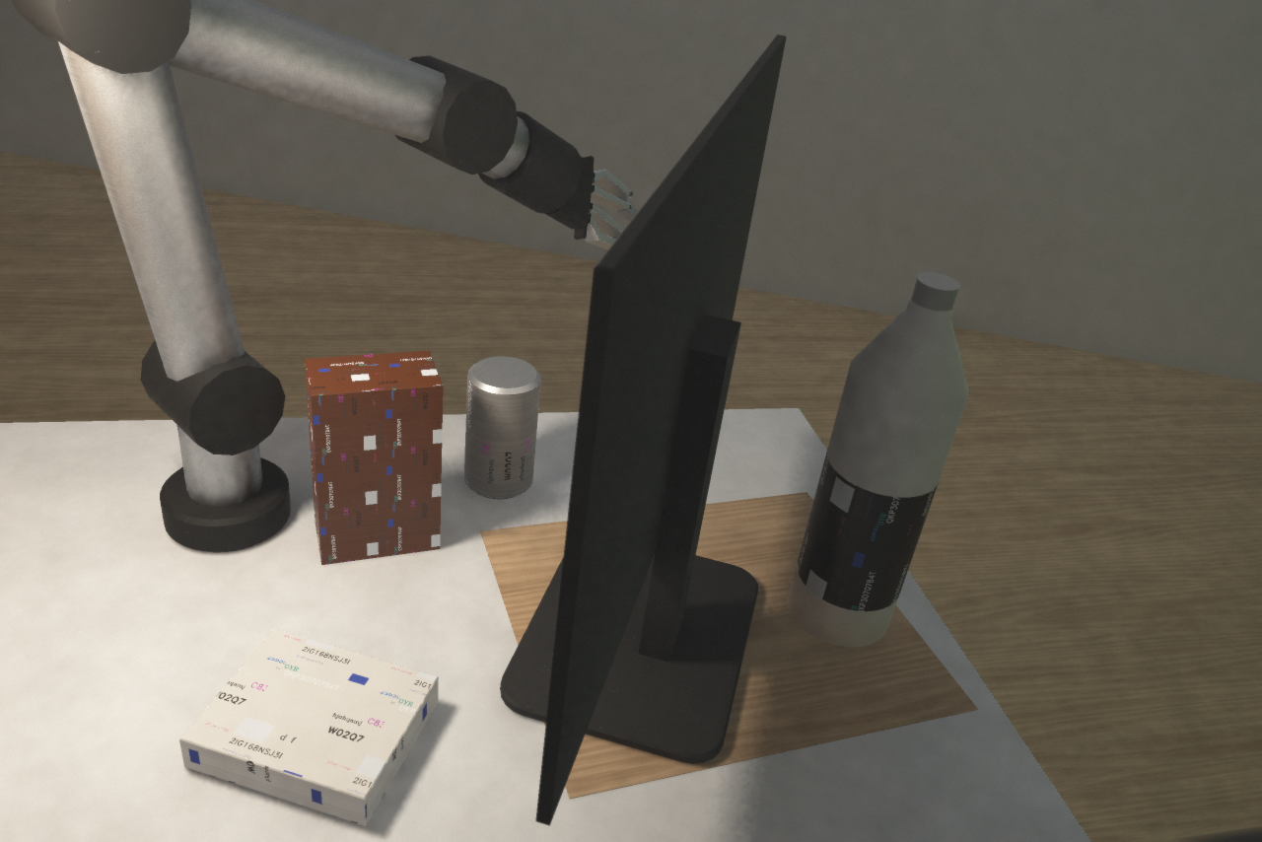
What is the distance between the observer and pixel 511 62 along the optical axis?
3.175 m

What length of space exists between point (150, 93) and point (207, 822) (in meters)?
0.464

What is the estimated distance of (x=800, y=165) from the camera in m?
3.173

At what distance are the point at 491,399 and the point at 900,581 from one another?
379 millimetres

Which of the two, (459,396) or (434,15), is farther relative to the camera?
(434,15)

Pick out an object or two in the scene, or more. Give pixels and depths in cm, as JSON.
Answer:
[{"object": "can", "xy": [501, 426], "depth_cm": 88.6}, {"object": "bottle", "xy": [881, 470], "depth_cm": 72.8}]

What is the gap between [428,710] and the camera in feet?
2.300

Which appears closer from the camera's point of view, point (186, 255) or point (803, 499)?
point (186, 255)

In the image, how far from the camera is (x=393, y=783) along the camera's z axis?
0.659m

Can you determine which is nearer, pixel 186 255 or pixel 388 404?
pixel 186 255

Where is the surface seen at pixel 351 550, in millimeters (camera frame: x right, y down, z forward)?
(-235, 109, 831)

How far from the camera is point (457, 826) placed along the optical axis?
2.092 ft

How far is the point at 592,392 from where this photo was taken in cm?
38.7

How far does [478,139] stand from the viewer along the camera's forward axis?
0.830 metres

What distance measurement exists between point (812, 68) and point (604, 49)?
2.128 feet

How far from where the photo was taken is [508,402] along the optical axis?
874 mm

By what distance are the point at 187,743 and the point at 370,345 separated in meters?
2.225

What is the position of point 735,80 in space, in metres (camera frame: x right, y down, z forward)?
(0.324, -1.060, 3.077)
